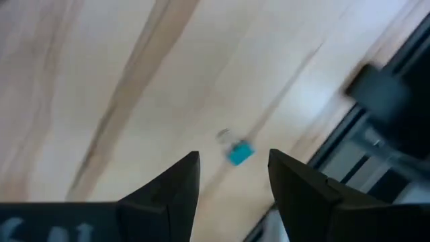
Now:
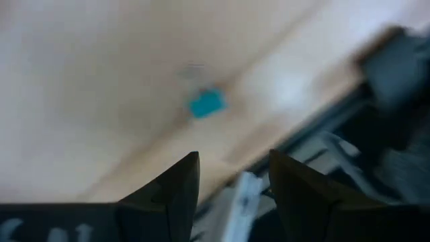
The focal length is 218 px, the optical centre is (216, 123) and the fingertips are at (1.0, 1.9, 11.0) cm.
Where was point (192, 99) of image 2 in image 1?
[228, 152]
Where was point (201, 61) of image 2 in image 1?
[232, 125]
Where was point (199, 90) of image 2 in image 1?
[232, 145]
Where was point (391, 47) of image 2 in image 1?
[365, 76]
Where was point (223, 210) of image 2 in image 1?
[274, 231]
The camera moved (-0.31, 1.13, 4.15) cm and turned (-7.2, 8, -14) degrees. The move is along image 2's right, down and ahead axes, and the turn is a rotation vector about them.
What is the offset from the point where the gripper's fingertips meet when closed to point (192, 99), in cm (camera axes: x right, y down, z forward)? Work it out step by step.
Match in image 1: (228, 152)
Lens distortion: small
Corrected for the turn = (228, 152) rotated by (7.2, -8, 14) degrees = (194, 123)
Disparity in y = 123 - 99 = 24 px
Pixels from centre = 123 - 123 = 0 px
Depth = (focal length · move down - pixels from centre · move ahead) / disparity = (218 · 1.13 - 0 · 4.15) / 24 = (246.34 - 0) / 24 = 246.34 / 24 = 10.3 cm
Right of the camera = (x - centre x) · depth / focal length = (192 - 216) · 10.3 / 218 = -1.1 cm
Down from the camera = (y - centre y) · depth / focal length = (99 - 123) · 10.3 / 218 = -1.1 cm
Offset = (right, down, depth) - fingertips = (-1.1, -1.1, 10.3) - (1.0, 1.9, 11.0) = (-2.1, -3.0, -0.7) cm
Between the fingers? no
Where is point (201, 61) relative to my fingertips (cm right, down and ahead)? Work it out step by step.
Match in image 1: (232, 125)
Lens distortion: small
Corrected for the turn = (232, 125) rotated by (7.2, -8, 14) degrees = (204, 98)
Disparity in y = 98 - 61 = 37 px
Pixels from centre = 98 - 123 = -25 px
Depth = (focal length · move down - pixels from centre · move ahead) / disparity = (218 · 1.13 - (-25) · 4.15) / 37 = (246.34 - (-103.75)) / 37 = 350.09 / 37 = 9.5 cm
Right of the camera = (x - centre x) · depth / focal length = (201 - 216) · 9.5 / 218 = -0.7 cm
Down from the camera = (y - centre y) · depth / focal length = (61 - 123) · 9.5 / 218 = -2.7 cm
Offset = (right, down, depth) - fingertips = (-0.7, -2.7, 9.5) - (1.0, 1.9, 11.0) = (-1.7, -4.6, -1.5) cm
Between the fingers? no
